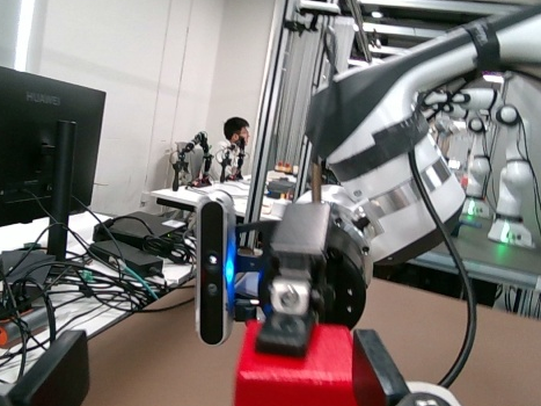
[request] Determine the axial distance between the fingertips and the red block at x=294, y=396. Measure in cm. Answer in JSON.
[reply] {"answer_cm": 4.0}
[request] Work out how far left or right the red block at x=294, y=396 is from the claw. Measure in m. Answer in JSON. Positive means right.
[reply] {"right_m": 0.032}
